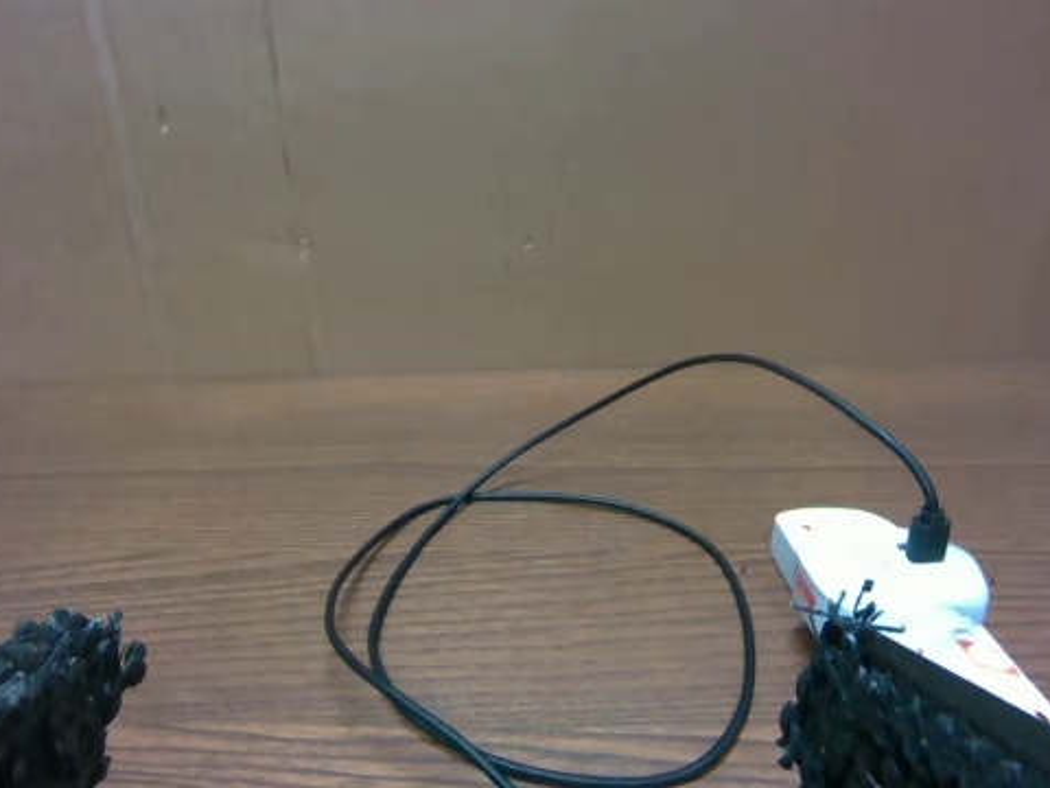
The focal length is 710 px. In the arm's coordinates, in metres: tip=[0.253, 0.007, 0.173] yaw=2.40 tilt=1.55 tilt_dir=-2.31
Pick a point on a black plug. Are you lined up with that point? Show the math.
Black plug: pixel (928, 535)
Spot straight below the gripper: below the picture
Gap right in the picture ~ 0.181 m
Gap up in the picture ~ 0.165 m
Picture right, in the arm's axes = (cos(yaw), sin(yaw)) = (cos(2.40), sin(2.40)) = (-0.737, 0.675)
Picture up, in the arm's axes = (-sin(yaw), cos(yaw)) = (-0.675, -0.737)
Move = gap right * picture right + gap up * picture up = 0.181 * (-0.737, 0.675) + 0.165 * (-0.675, -0.737) = (-0.245, 0.001) m
Target = tip + move = (0.253, 0.007) + (-0.245, 0.001) = (0.008, 0.008) m
Distance to move = sqrt((-0.245)**2 + 0.001**2) = 0.245 m
Lined up (within 0.02 m)? 0.245 >= 0.02, so no
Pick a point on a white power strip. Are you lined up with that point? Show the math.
White power strip: pixel (836, 546)
Spot straight below the gripper: below the picture
Gap right in the picture ~ 0.157 m
Gap up in the picture ~ 0.186 m
Picture right, in the arm's axes = (cos(yaw), sin(yaw)) = (cos(2.40), sin(2.40)) = (-0.737, 0.675)
Picture up, in the arm's axes = (-sin(yaw), cos(yaw)) = (-0.675, -0.737)
Move = gap right * picture right + gap up * picture up = 0.157 * (-0.737, 0.675) + 0.186 * (-0.675, -0.737) = (-0.241, -0.031) m
Target = tip + move = (0.253, 0.007) + (-0.241, -0.031) = (0.012, -0.024) m
Distance to move = sqrt((-0.241)**2 + (-0.031)**2) = 0.243 m
Lined up (within 0.02 m)? 0.243 >= 0.02, so no
